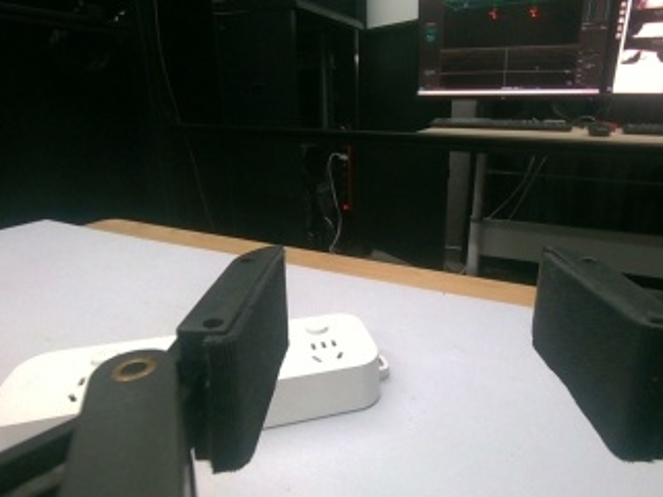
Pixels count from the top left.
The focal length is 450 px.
estimated depth of the strip at pixel (x=324, y=371) ... 25.8 cm
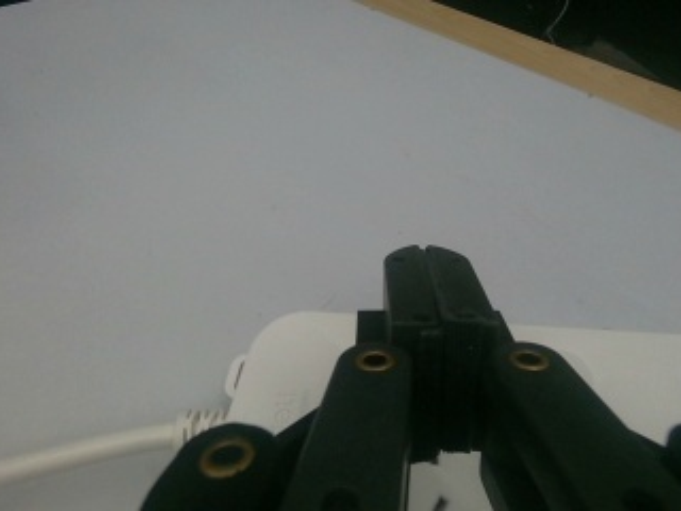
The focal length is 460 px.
estimated depth of the white power strip at pixel (x=624, y=369) ... 12.9 cm
